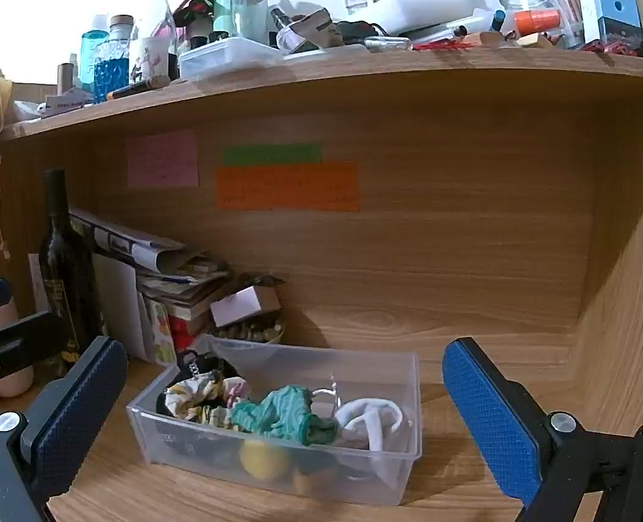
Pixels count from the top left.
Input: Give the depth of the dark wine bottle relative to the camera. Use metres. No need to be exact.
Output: It's roughly 0.37 m from the lens.
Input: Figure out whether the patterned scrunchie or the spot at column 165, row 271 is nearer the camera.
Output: The patterned scrunchie, it seems.
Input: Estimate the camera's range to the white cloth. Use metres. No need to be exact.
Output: Depth: 0.28 m.
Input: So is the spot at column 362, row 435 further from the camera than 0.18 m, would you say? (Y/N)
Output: Y
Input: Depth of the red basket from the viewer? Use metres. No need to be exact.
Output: This image doesn't seem to have a red basket in it.
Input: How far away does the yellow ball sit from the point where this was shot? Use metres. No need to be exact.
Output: Somewhere near 0.28 m.
